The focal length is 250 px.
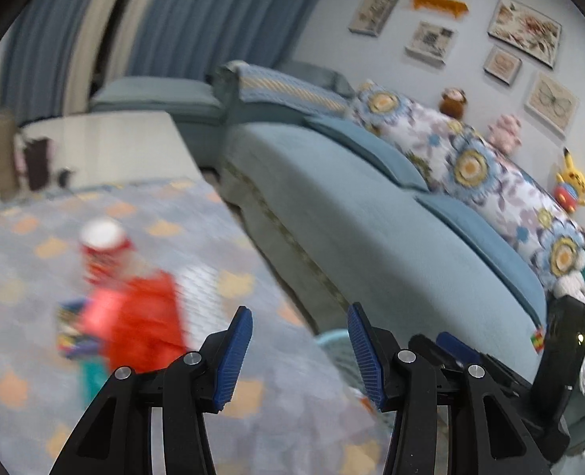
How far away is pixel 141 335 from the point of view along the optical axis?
16.0 centimetres

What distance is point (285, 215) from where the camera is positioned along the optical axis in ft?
2.60

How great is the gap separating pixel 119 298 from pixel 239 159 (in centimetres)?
92.0

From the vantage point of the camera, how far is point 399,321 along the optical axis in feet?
1.68

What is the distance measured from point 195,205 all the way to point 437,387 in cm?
42.7

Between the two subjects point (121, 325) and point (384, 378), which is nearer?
point (384, 378)

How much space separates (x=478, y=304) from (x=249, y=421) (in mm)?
556

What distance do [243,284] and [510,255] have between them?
863mm

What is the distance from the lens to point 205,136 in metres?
1.15

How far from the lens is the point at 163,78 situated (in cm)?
135.2

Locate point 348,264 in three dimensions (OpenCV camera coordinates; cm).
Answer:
(14.4, 6.8, 61.1)

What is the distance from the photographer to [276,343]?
263 millimetres

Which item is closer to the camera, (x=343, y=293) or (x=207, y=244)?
(x=207, y=244)

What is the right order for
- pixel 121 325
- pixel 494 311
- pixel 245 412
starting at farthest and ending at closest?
pixel 494 311 → pixel 245 412 → pixel 121 325

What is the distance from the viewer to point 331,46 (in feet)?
5.25

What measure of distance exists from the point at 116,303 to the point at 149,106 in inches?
42.66

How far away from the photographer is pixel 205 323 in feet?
0.82

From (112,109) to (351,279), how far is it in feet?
3.84

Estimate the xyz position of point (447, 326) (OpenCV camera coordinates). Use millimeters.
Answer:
(329, 186, 418)

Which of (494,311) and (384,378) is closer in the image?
(384,378)

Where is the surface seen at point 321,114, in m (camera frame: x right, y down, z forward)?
(0.150, -0.652, 1.178)

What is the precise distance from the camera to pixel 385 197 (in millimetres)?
713

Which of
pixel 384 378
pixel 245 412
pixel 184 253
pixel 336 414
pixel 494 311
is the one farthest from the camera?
pixel 494 311
